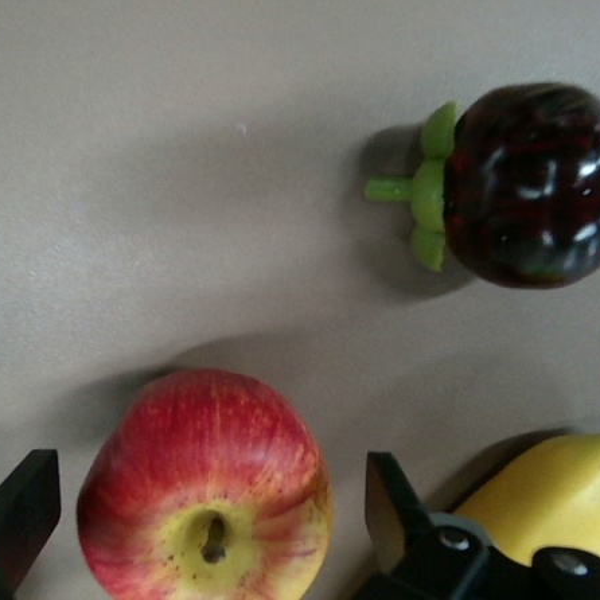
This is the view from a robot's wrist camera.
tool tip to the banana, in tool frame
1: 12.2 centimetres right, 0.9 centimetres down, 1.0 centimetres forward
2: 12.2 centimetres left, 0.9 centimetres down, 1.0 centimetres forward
1
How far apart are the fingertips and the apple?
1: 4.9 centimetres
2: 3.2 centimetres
2
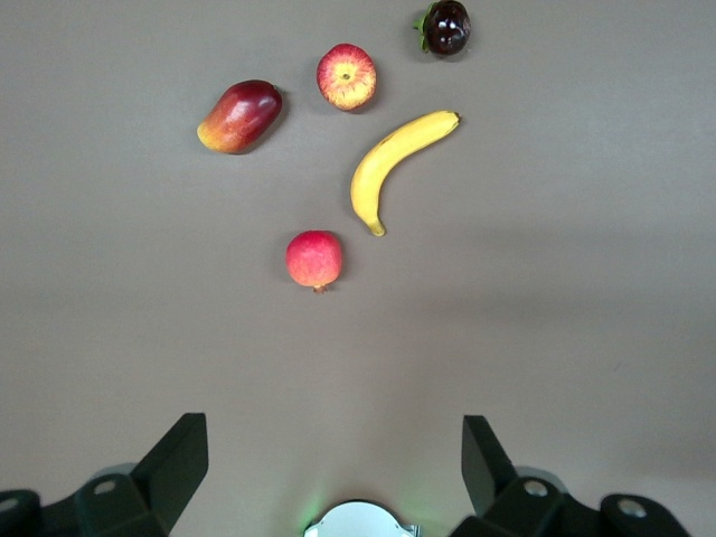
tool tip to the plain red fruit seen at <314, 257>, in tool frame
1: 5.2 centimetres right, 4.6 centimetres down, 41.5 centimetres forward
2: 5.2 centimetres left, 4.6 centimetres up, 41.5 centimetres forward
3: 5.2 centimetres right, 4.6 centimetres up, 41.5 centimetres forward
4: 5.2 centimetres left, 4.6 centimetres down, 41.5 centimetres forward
2
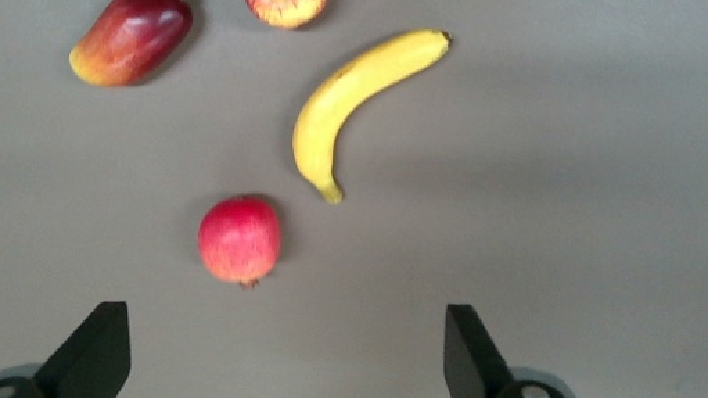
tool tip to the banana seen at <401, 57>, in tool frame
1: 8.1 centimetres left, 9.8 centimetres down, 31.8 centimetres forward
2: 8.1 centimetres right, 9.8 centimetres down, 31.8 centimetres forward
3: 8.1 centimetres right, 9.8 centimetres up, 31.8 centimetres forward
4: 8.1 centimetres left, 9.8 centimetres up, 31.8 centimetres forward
3
